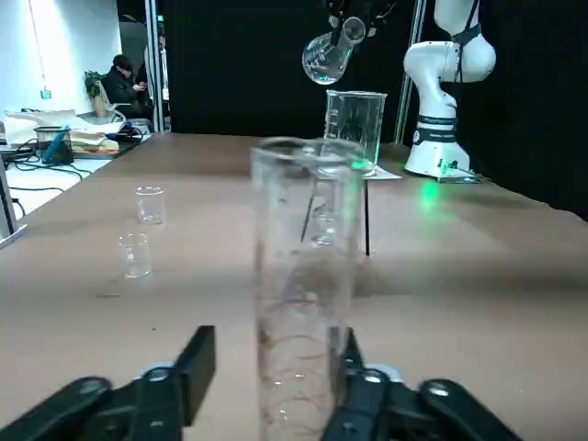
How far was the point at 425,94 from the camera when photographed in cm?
108.3

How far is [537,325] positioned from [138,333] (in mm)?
461

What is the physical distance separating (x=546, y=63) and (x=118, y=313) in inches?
45.18

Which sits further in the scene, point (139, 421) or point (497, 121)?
point (497, 121)

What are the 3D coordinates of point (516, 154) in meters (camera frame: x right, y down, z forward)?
(0.653, -0.209, 1.044)

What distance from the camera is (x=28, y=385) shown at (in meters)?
0.303

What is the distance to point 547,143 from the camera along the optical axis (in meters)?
0.945

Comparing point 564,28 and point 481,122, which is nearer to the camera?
point 564,28

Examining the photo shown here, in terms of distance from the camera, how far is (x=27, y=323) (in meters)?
0.374

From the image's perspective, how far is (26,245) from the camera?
0.535m

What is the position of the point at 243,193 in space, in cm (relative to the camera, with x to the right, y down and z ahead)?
(-12.5, -7.7, 85.1)

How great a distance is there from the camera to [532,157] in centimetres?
99.1

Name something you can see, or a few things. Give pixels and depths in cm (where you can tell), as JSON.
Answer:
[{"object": "beaker", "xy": [355, 119]}, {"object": "conical flask", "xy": [328, 56]}, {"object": "graduated cylinder", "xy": [303, 238], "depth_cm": 11.9}]

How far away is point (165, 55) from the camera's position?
1497mm

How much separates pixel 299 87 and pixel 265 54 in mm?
199

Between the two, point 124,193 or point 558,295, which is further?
point 124,193

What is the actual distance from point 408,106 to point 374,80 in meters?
0.204

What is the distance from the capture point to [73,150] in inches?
42.37
